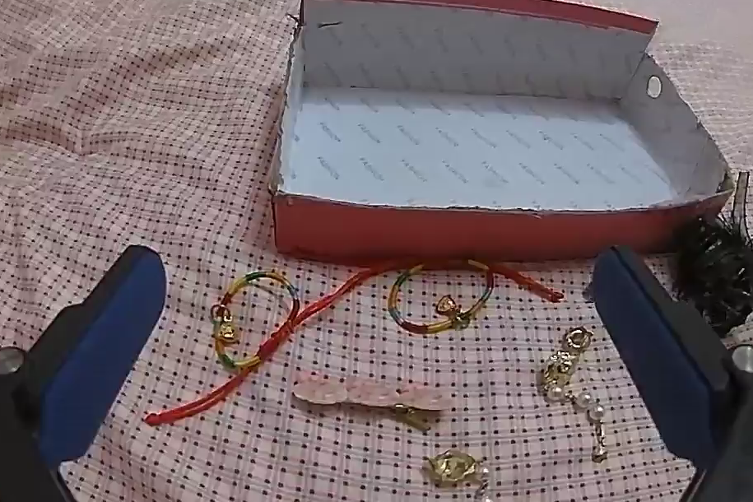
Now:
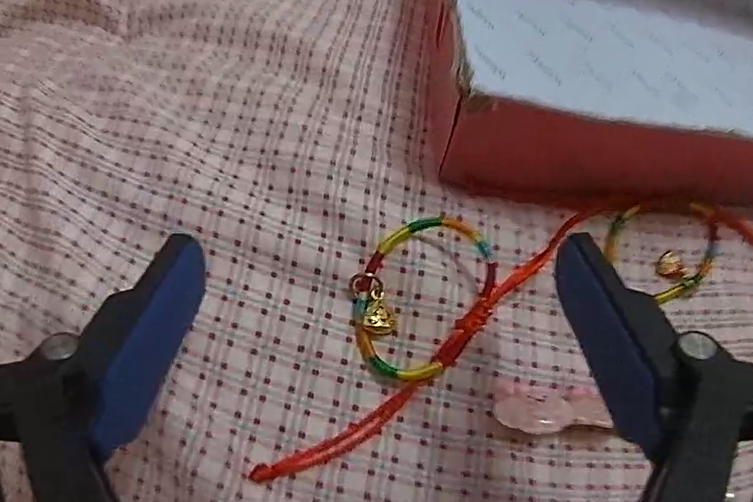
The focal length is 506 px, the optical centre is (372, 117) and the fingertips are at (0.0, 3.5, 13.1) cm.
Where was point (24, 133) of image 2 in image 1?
[14, 220]
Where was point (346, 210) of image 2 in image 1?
[211, 268]
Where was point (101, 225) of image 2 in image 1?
[66, 278]
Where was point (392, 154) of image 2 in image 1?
[247, 233]
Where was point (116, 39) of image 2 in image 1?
[74, 156]
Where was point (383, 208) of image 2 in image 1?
[234, 267]
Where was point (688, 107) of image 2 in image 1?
[497, 188]
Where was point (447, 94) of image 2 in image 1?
[271, 196]
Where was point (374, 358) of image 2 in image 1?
[224, 356]
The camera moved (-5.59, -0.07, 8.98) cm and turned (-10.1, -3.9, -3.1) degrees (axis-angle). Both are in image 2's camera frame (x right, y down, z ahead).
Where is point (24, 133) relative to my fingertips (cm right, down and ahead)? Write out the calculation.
Same point in image 1: (14, 220)
Lens distortion: too large to triangulate
Depth by eye ≈ 15.6 cm
Right of the camera ≈ -13.0 cm
Down from the camera ≈ 0.6 cm
Offset = (right, down, depth) − fingertips = (-13.0, 0.6, 15.6) − (0.0, 3.5, 13.1) = (-13.0, -2.9, 2.5) cm
Between the fingers? no
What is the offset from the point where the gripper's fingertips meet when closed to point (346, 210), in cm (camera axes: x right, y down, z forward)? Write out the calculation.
Same point in image 1: (211, 268)
Lens distortion: too large to triangulate
Depth by eye ≈ 15.1 cm
Right of the camera = (x − centre x) × depth ÷ focal length = (346 − 372) × 15.1 ÷ 506 = -0.8 cm
Down from the camera = (y − centre y) × depth ÷ focal length = (210 − 117) × 15.1 ÷ 506 = 2.8 cm
Offset = (right, down, depth) − fingertips = (-0.8, 2.8, 15.1) − (0.0, 3.5, 13.1) = (-0.8, -0.7, 2.0) cm
Between the fingers? no
